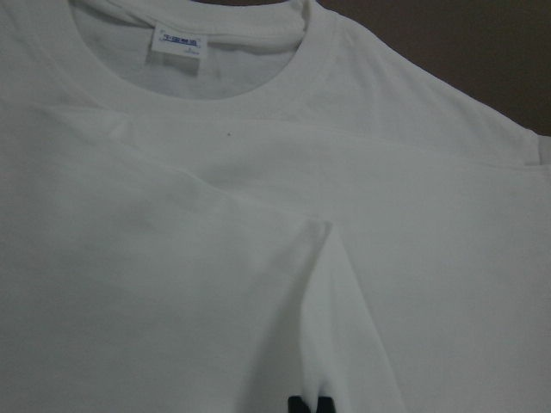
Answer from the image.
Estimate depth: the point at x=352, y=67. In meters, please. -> 0.276
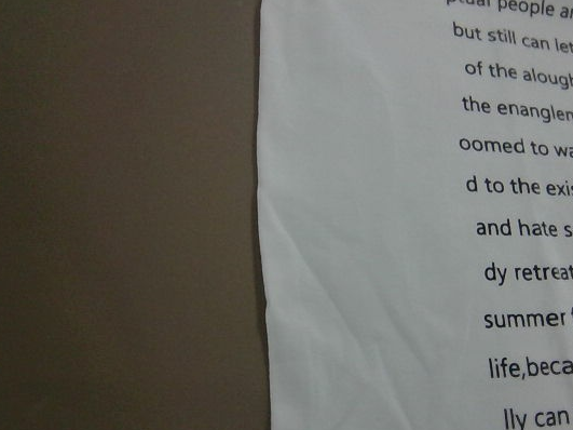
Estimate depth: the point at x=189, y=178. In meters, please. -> 0.215
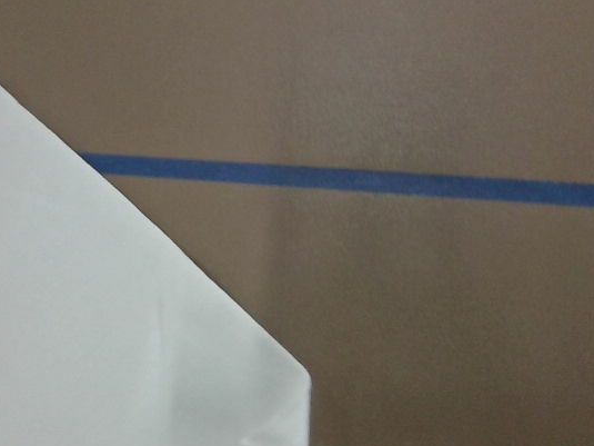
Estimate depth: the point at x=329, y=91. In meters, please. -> 0.239
